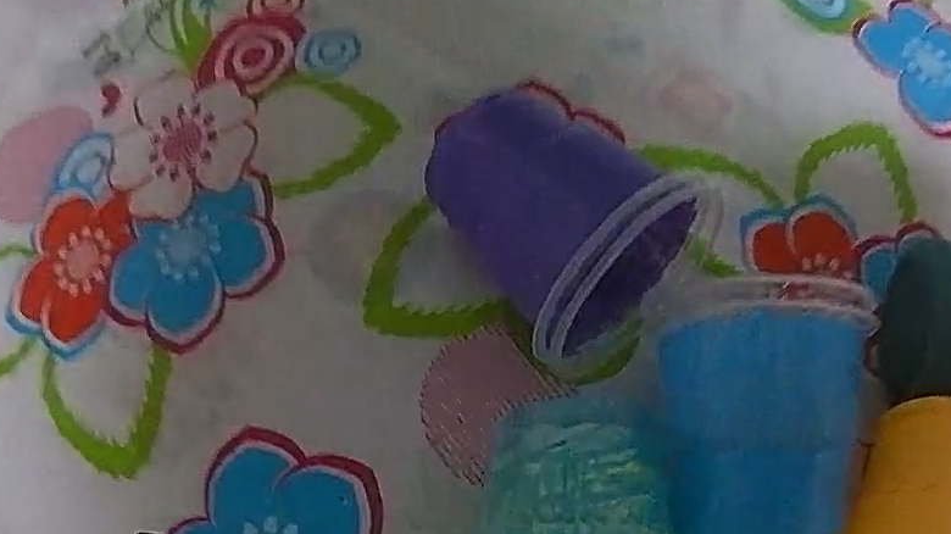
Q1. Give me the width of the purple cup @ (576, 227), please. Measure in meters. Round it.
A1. ~0.06 meters

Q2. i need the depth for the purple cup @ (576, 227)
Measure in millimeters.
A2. ~208 millimeters

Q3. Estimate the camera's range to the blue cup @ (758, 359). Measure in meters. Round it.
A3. ~0.19 meters

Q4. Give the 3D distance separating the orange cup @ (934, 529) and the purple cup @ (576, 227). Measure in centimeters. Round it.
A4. ~14 centimeters

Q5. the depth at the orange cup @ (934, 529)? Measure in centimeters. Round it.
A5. ~18 centimeters

